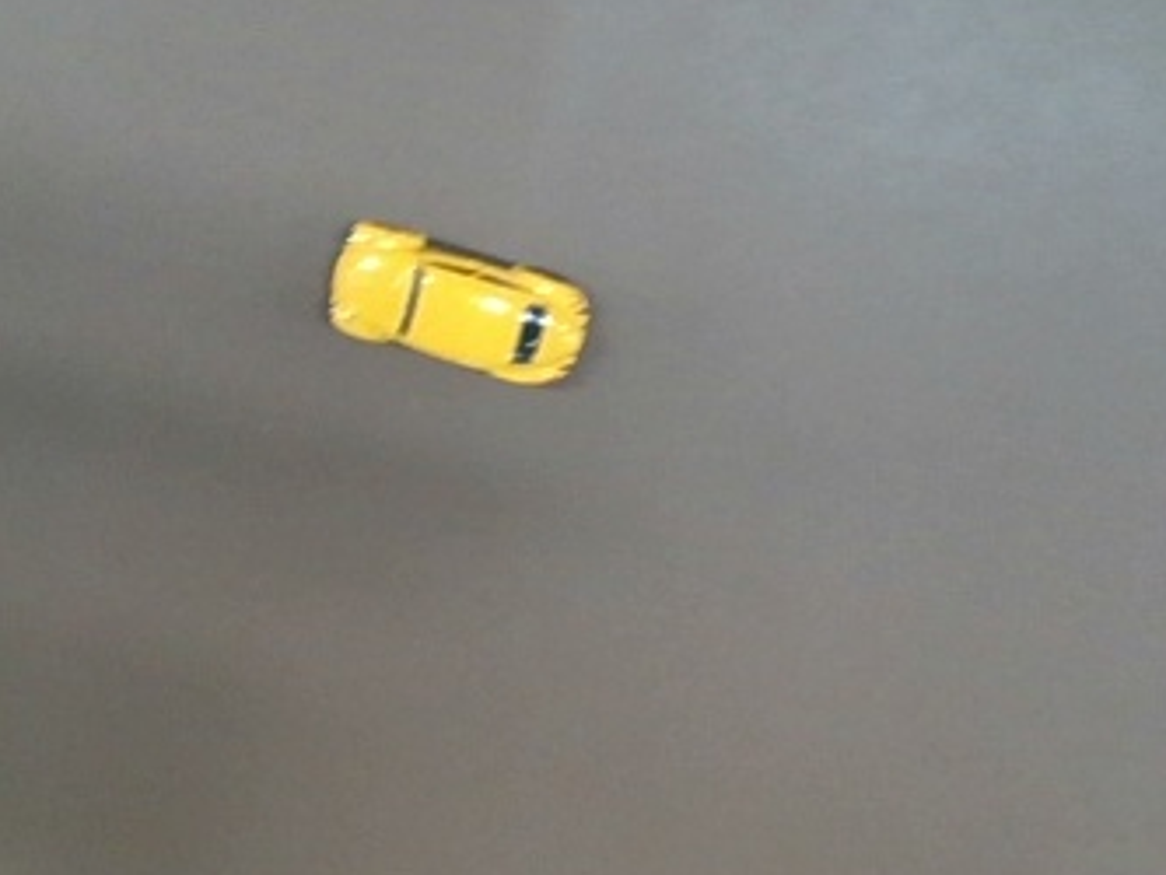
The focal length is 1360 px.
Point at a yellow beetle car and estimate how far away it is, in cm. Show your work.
Location: (477, 313)
Opposite edges: (333, 269), (582, 341)
Span in pixels = √((582 − 333)² + (341 − 269)²) = 259 px
Real span ≈ 10.4 cm
Depth = focal length × real span / span in pixels = 1360 × 10.4 / 259 = 54.6 cm
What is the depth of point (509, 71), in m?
0.550
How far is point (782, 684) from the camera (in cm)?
60.2
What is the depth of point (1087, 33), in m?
0.525
